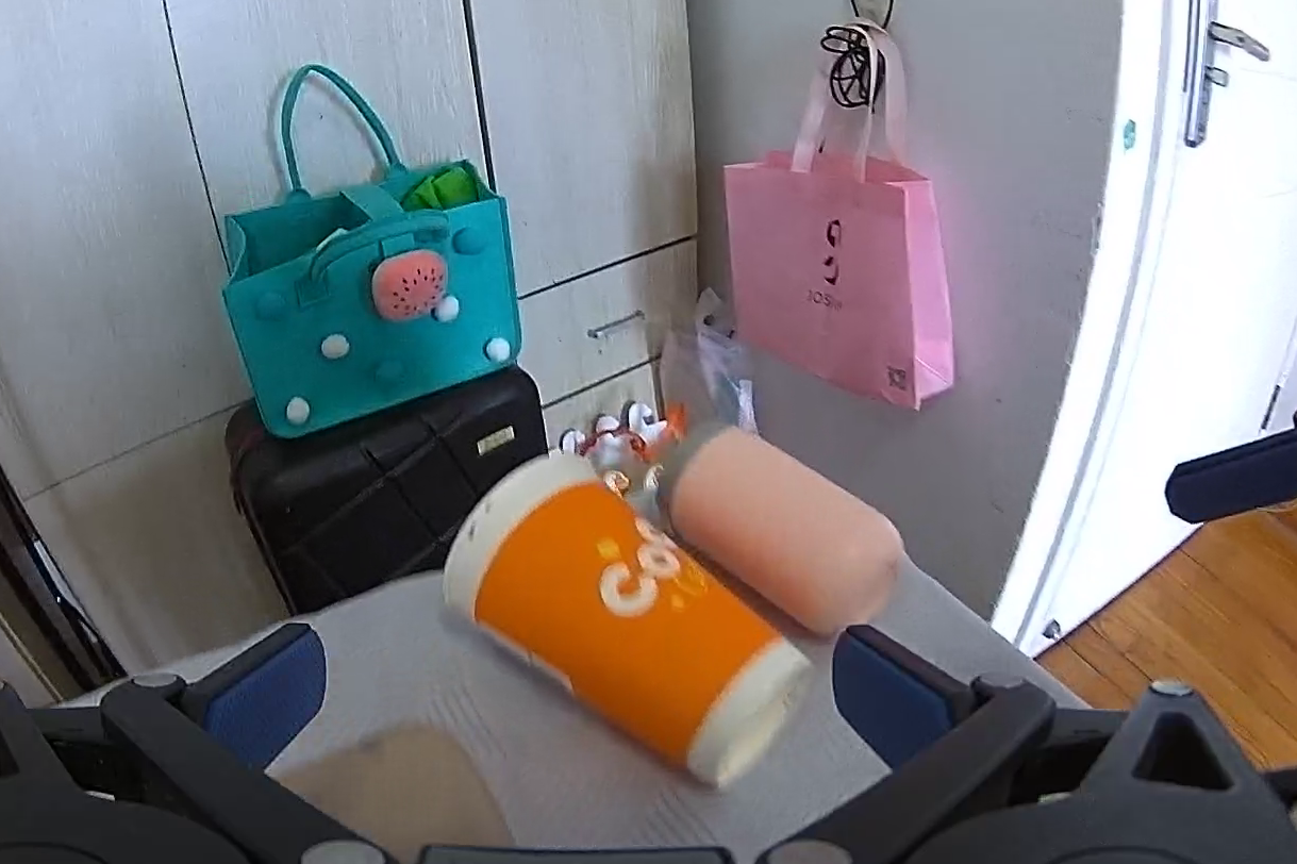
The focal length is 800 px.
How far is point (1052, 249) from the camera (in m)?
0.673
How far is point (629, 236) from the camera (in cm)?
115.0
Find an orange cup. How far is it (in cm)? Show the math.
Location: (558, 564)
Edge pixels: (573, 694), (678, 548)
Span in the image = sqrt((678 - 573)**2 + (694 - 548)**2) = 180 px
Physical span ~ 6.9 cm
Depth = focal length * physical span / span in the image = 800 * 6.9 / 180 = 30.7 cm
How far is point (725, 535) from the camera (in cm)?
34.8
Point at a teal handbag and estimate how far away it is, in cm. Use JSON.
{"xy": [375, 296], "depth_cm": 72.6}
